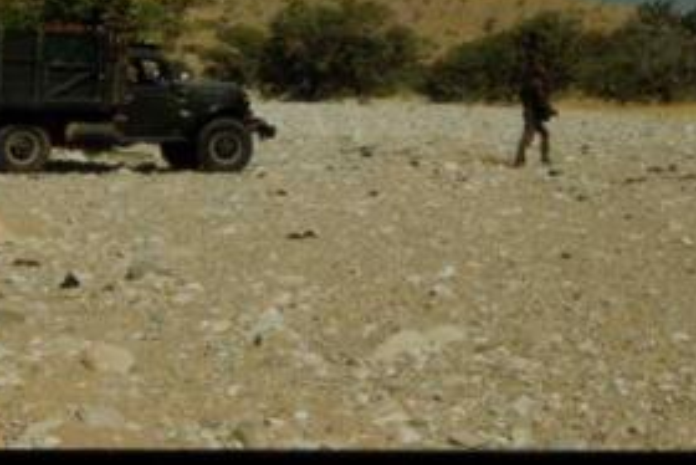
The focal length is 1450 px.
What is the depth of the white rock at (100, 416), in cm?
652.7
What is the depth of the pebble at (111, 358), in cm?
746.5
